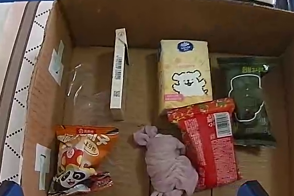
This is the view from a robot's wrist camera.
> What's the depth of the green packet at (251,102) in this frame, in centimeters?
roughly 32.8 cm
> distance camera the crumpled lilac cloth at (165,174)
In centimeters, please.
roughly 30.7 cm
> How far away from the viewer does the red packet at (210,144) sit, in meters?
roughly 0.317 m
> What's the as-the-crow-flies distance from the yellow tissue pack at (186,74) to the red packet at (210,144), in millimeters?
roughly 93 mm
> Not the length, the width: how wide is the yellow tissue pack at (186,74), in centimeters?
roughly 6.8 cm
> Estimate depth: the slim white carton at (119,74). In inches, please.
roughly 12.9 in
